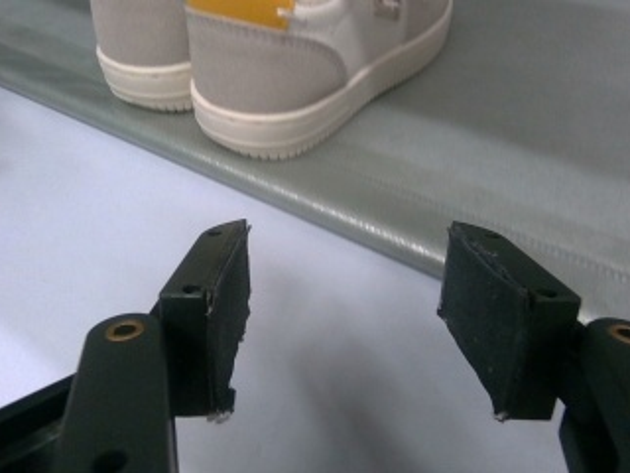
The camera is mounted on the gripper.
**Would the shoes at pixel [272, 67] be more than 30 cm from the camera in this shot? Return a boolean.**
false

